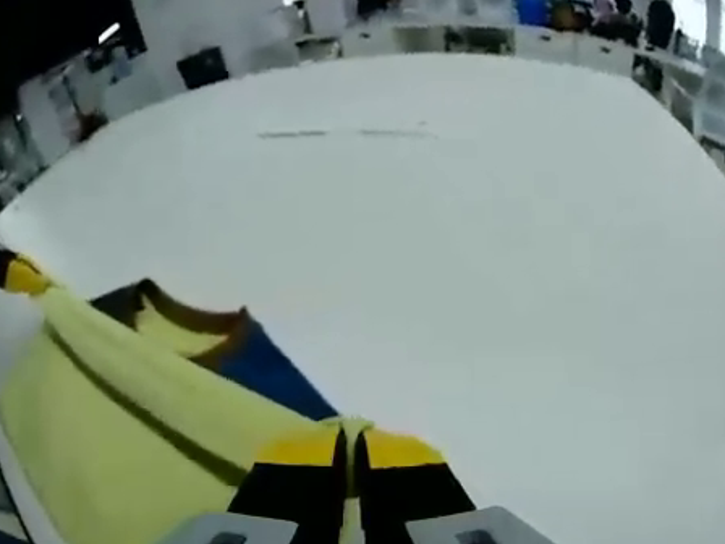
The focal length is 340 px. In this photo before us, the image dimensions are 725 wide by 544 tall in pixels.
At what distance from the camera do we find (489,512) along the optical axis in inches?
2.26

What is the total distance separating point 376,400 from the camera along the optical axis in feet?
0.57

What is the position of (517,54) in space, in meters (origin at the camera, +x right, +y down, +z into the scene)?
(0.958, -1.340, 1.645)

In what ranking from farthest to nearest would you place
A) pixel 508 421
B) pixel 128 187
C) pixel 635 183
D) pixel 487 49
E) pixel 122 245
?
pixel 487 49 → pixel 128 187 → pixel 122 245 → pixel 635 183 → pixel 508 421

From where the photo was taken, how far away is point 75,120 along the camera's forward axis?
386.1 centimetres

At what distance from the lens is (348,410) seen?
0.17 metres

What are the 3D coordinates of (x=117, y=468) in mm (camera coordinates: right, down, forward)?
(-152, 123, 147)

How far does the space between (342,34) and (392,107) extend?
6.565ft

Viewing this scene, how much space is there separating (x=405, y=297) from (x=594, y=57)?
225.1 centimetres

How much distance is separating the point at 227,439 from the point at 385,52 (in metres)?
2.41

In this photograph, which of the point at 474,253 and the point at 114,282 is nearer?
the point at 474,253

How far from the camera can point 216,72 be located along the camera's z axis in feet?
7.34

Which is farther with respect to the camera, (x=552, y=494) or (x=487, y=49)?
(x=487, y=49)

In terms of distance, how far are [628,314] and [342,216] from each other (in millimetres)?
242

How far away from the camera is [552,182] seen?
0.29 metres

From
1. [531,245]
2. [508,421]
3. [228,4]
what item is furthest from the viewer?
[228,4]

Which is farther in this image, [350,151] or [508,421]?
[350,151]

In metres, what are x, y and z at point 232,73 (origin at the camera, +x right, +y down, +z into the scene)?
(-1.073, -1.673, 2.383)

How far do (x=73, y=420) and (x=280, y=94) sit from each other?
2.442 ft

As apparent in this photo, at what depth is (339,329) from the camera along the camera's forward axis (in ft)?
0.69

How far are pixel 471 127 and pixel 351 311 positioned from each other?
0.32 metres

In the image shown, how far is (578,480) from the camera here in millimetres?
118

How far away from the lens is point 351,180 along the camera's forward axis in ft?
1.12
